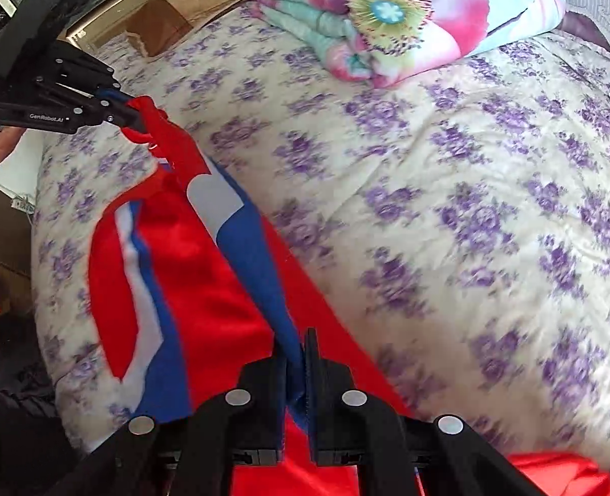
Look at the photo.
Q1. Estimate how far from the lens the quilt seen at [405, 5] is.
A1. 0.246 m

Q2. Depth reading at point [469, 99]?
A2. 0.301 m

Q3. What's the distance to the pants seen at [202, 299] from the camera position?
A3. 0.265 m

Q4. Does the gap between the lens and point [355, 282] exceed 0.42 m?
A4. nope

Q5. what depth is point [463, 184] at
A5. 0.262 m

